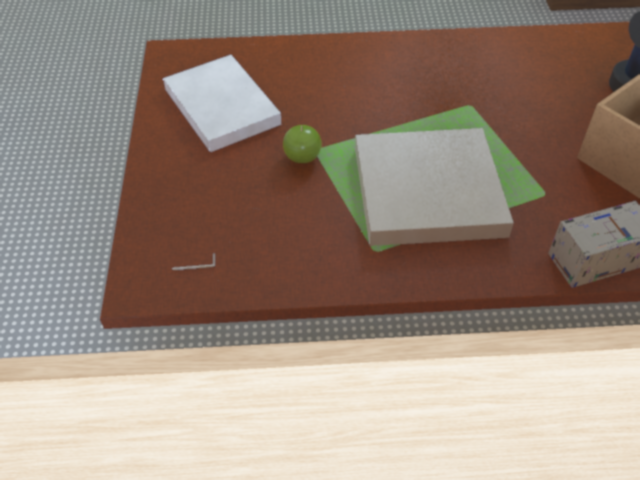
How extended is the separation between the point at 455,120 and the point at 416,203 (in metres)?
0.261

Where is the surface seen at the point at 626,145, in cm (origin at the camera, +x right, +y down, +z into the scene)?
(49.7, -15.3, 114.6)

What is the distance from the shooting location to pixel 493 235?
1120 mm

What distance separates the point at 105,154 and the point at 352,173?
1223 mm

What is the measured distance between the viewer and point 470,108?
1328 millimetres

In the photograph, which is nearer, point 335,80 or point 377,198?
point 377,198

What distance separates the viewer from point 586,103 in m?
1.336

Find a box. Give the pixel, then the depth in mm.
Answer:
(430, 187), 1149 mm

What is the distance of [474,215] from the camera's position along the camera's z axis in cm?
111.0

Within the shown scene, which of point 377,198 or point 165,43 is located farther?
point 165,43

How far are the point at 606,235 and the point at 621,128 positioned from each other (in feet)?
0.704

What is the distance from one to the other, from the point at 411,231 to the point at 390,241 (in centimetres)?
3.8

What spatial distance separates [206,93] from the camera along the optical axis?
1318 millimetres

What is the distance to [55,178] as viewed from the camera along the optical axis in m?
2.132

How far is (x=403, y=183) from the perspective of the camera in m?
1.155

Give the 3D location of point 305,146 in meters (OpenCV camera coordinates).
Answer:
(-0.024, -0.158, 1.193)

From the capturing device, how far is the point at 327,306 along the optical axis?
1.047m

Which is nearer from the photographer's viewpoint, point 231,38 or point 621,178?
point 621,178
